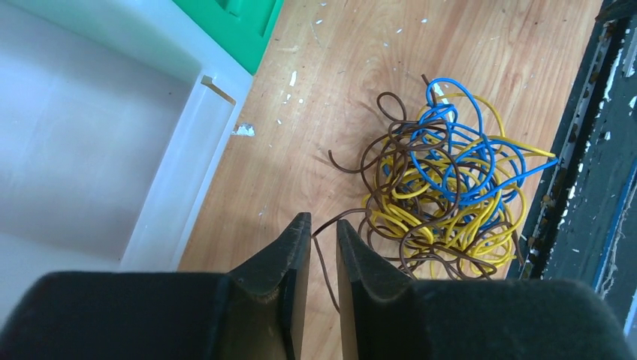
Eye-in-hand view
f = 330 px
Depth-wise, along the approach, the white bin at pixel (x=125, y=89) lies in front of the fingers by 5.6 cm.
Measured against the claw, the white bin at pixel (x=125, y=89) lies left.
